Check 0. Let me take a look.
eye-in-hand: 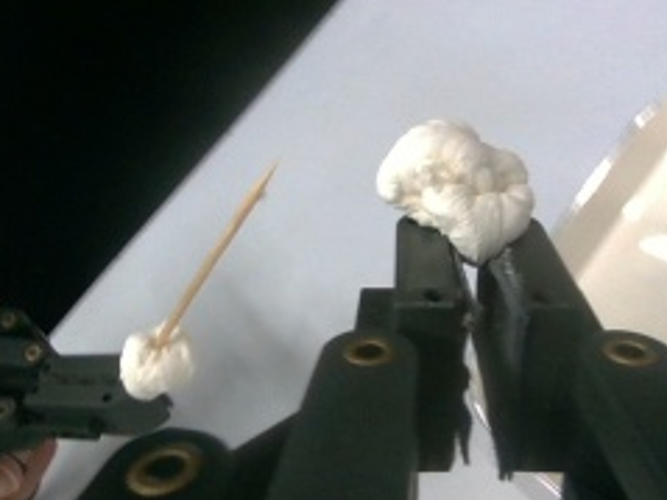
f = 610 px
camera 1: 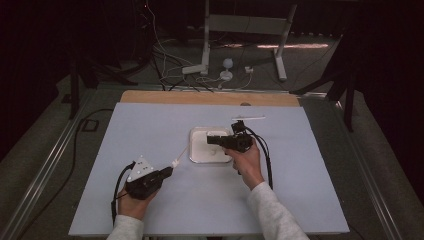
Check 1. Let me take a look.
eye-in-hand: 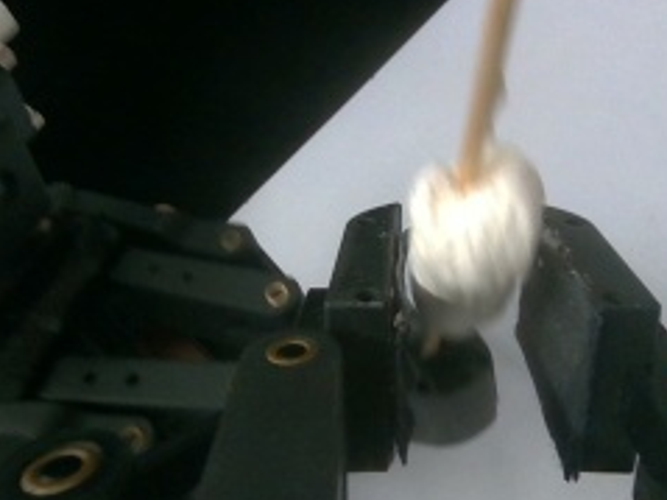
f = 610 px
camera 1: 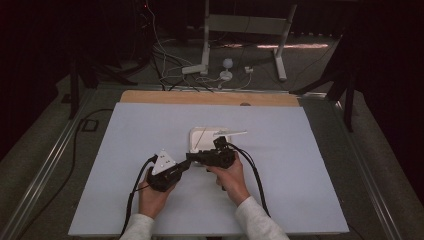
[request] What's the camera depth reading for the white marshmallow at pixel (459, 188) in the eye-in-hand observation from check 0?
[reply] It's roughly 3.9 in from the lens.
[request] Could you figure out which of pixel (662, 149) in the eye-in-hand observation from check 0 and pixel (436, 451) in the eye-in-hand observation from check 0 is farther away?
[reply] The farther one is pixel (662, 149) in the eye-in-hand observation from check 0.
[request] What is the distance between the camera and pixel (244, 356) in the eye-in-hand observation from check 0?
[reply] I'd say 12.8 in.
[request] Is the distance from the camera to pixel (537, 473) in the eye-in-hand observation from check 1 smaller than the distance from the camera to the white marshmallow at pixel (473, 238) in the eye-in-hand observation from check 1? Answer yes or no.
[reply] No
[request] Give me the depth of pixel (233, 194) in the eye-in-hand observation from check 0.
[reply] Somewhere near 16.8 in.
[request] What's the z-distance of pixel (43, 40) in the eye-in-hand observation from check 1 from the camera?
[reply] 37.1 in.
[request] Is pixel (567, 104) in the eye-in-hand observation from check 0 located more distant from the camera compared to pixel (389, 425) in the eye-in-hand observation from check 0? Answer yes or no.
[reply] Yes
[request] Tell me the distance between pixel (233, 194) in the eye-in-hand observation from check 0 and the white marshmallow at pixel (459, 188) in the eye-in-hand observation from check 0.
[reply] approx 13.4 in
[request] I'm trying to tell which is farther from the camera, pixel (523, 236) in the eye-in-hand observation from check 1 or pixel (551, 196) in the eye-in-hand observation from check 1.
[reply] Pixel (551, 196) in the eye-in-hand observation from check 1, I'd say.
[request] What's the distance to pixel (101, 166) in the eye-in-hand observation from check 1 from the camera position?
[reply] I'd say 41.4 in.
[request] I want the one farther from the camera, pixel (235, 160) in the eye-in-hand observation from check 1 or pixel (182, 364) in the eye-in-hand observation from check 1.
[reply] That's pixel (235, 160) in the eye-in-hand observation from check 1.
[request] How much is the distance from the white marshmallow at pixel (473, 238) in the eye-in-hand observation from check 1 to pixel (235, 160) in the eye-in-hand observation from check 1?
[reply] About 40.5 in, straight-line.
